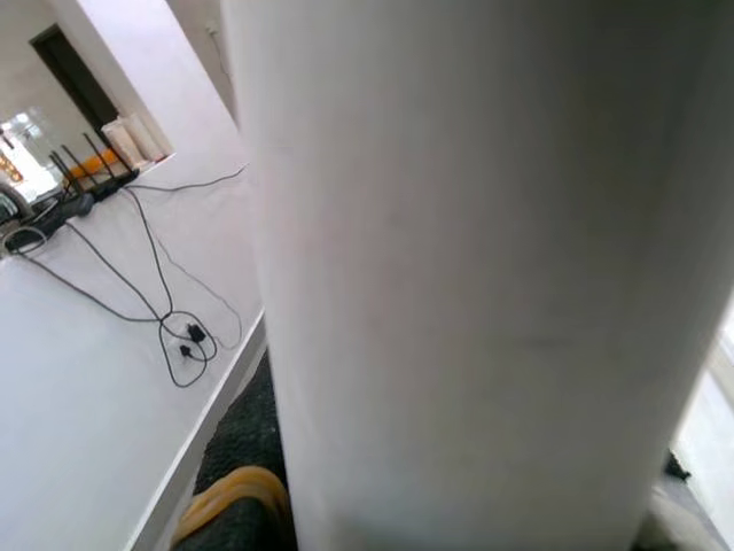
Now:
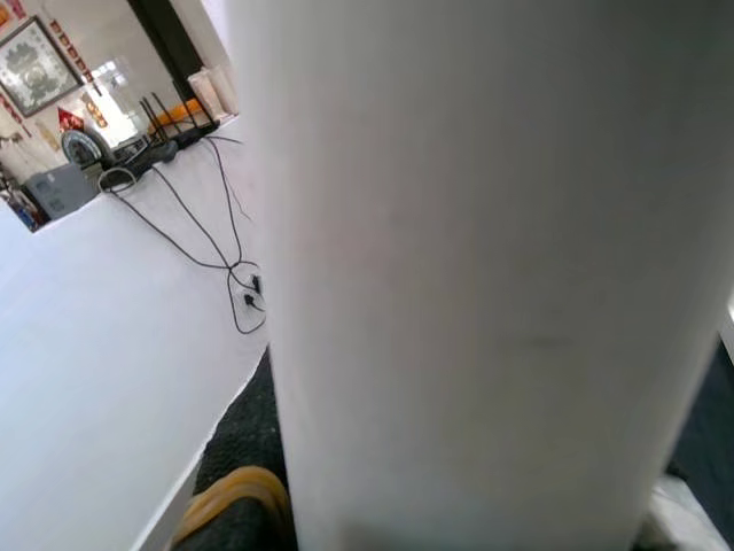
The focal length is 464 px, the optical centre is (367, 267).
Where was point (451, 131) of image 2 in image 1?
out of view
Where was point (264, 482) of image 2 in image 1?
on the gripper
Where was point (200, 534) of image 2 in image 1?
on the gripper
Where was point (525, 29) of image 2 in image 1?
out of view
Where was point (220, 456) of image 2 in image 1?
on the gripper
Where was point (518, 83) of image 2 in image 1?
out of view
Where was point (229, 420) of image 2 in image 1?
on the gripper
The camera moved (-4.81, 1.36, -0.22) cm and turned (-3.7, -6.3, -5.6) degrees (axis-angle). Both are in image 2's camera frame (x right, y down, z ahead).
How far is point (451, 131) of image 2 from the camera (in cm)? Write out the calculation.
Match in image 1: out of view, so can't triangulate
Depth ≈ 4.2 cm
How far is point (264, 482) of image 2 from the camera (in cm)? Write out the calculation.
Match in image 1: it moves with the camera, so can't triangulate
Depth ≈ 6.3 cm
